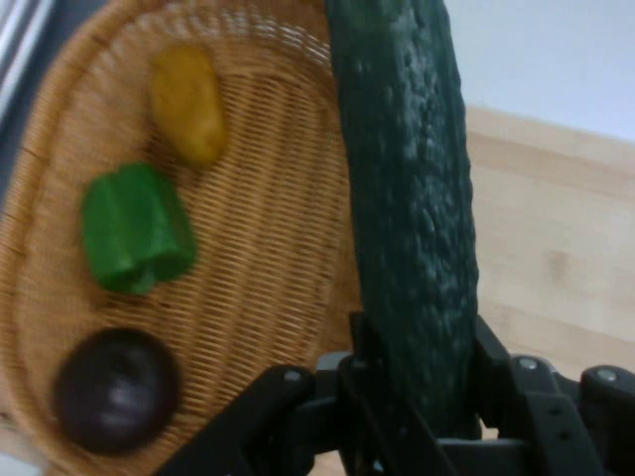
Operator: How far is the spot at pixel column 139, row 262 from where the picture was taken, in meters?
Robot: Around 0.388 m.
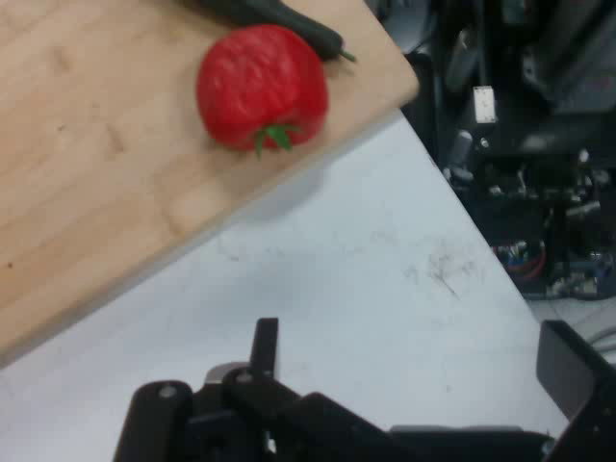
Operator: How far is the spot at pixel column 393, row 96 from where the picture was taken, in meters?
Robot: Around 0.378 m.
